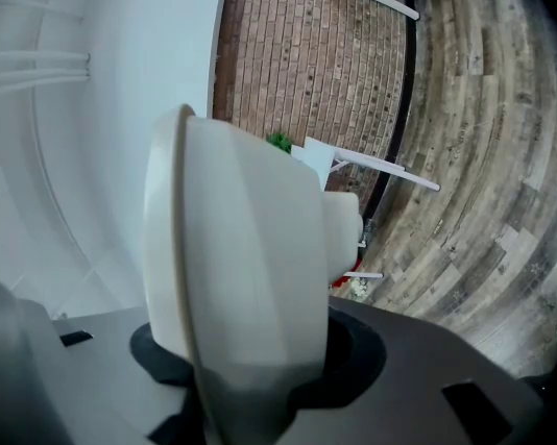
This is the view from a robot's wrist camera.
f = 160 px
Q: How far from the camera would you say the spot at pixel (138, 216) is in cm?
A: 127.1 cm
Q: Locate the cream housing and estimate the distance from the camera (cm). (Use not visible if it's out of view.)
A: (239, 283), 4.5 cm
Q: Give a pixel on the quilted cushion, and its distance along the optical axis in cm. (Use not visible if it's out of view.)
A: not visible
